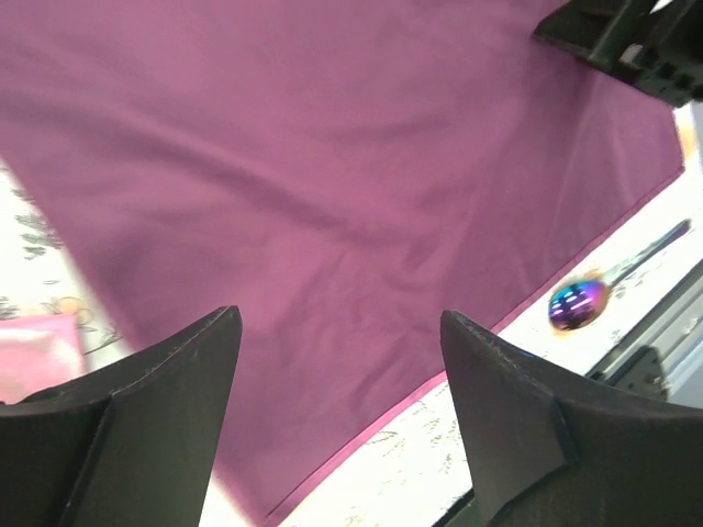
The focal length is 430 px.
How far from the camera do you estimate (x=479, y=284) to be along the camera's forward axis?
1.042 ft

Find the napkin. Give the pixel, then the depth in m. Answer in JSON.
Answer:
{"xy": [330, 165], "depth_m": 0.258}

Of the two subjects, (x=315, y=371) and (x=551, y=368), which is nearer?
(x=551, y=368)

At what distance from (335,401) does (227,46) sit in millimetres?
215

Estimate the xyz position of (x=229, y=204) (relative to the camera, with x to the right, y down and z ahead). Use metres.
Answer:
(-0.062, -0.034, 0.235)

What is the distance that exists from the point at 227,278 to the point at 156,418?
0.514ft

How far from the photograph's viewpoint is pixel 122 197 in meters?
0.212

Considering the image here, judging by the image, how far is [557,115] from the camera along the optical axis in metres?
0.335

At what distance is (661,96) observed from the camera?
0.866 feet

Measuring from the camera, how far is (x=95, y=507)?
6.8cm

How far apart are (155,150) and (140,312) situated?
0.083 metres

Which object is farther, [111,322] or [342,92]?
[342,92]

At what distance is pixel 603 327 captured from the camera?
0.386m

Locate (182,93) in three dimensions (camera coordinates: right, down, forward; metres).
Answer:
(-0.082, -0.089, 0.219)

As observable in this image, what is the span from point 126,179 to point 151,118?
0.033 meters

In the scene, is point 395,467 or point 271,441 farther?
point 395,467

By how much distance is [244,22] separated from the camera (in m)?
0.228

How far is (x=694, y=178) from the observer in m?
0.424
